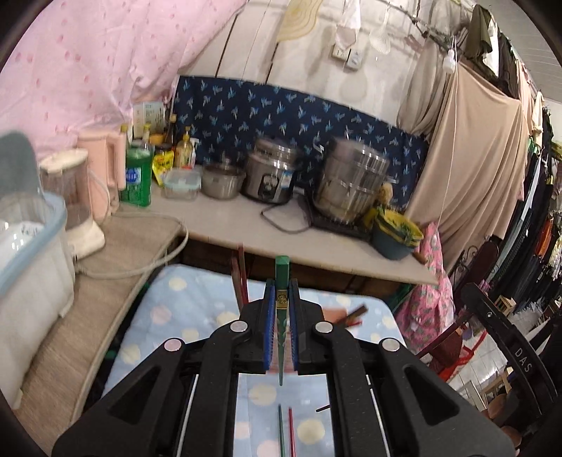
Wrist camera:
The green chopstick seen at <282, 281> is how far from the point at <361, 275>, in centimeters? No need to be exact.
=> My estimate is 87 cm.
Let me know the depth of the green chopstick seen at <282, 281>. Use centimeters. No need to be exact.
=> 11 cm from the camera.
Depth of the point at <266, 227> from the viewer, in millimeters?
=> Close to 777 mm.
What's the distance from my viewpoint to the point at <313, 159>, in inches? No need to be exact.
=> About 44 in.
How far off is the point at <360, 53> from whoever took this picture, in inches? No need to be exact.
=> The camera is 34 in from the point at <360, 53>.
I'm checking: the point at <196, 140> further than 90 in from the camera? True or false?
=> False
